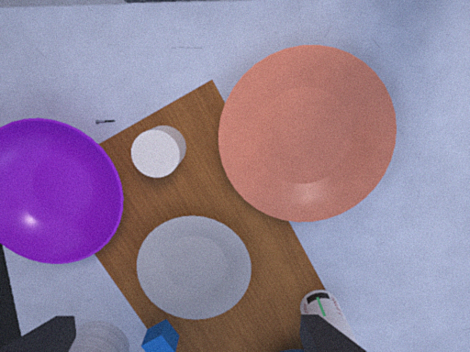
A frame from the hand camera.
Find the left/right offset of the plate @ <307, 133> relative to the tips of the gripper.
Around 11.6 cm to the right.
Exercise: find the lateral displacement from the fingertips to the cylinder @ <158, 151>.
Close to 6.0 cm to the left.
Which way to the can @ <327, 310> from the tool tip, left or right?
Right, I think.
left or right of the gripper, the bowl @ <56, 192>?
For the bowl @ <56, 192>, it's left.
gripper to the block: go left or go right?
left
